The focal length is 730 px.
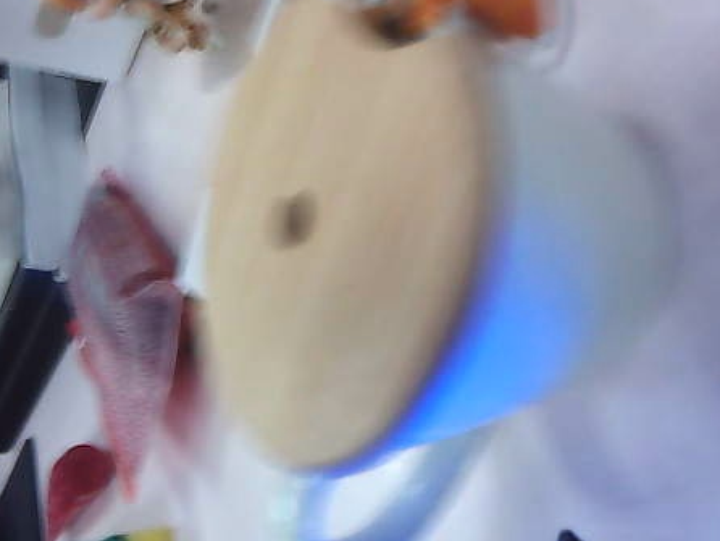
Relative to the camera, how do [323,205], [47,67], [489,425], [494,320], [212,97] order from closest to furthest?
[494,320] → [323,205] → [489,425] → [212,97] → [47,67]

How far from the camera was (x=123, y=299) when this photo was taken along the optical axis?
0.36m

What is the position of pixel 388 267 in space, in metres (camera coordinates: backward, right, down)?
(-0.128, 0.005, -0.001)

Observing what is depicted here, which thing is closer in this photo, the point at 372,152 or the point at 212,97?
the point at 372,152

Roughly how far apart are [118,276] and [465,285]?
291mm

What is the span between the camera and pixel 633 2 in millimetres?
187

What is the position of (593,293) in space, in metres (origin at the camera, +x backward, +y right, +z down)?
(-0.145, 0.045, 0.004)

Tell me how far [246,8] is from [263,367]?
25.2 cm

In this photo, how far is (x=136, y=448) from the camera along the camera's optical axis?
0.36m

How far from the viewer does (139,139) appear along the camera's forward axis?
47.3cm

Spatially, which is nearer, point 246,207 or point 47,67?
point 246,207

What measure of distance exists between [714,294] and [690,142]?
0.117 feet

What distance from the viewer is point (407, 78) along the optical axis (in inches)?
5.00

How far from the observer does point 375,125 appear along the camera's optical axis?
0.13 metres

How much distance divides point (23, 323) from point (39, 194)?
10.0 centimetres

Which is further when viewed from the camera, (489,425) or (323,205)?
(489,425)

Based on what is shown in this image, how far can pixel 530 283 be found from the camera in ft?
0.41

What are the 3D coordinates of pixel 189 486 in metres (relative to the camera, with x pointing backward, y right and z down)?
(-0.375, -0.087, 0.111)

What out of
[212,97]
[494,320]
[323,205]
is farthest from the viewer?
[212,97]

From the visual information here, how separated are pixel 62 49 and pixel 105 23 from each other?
0.112ft

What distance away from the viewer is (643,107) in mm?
183

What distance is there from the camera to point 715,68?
0.555 feet

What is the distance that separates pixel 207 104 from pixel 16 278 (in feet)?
0.74
